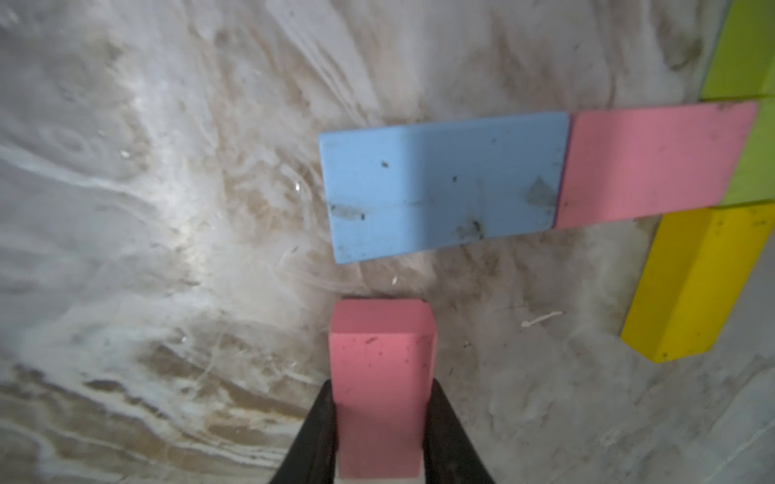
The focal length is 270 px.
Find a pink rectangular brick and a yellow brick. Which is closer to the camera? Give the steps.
Pink rectangular brick: pixel (383, 331), depth: about 7.3 cm
Yellow brick: pixel (674, 306), depth: about 10.1 cm
Compare the depths: 7.3 < 10.1
Answer: pink rectangular brick
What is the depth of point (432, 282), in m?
0.09
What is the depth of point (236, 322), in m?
0.08
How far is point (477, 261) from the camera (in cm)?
9.3
